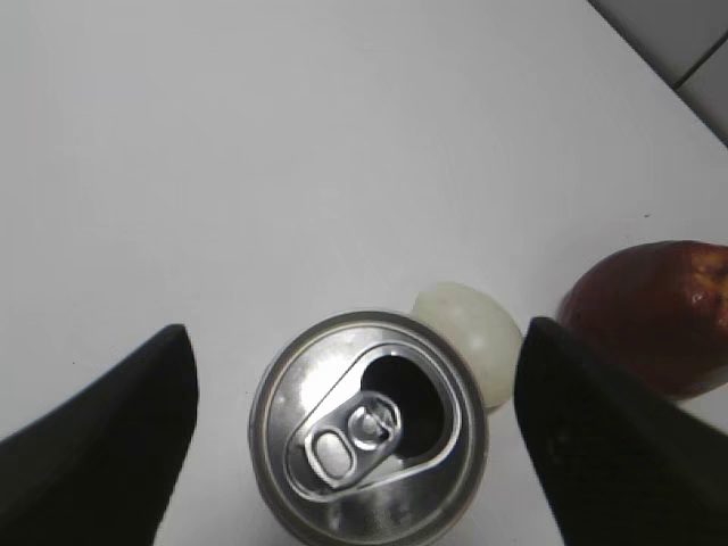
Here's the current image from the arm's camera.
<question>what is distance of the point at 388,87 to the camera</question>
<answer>About 33.1 centimeters.</answer>
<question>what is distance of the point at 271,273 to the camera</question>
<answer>About 28.7 centimeters.</answer>
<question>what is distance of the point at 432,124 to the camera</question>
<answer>About 32.2 centimeters.</answer>
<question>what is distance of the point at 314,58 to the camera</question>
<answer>About 33.6 centimeters.</answer>
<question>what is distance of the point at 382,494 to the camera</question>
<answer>About 12.3 centimeters.</answer>
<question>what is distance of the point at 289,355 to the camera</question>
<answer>About 13.2 centimeters.</answer>
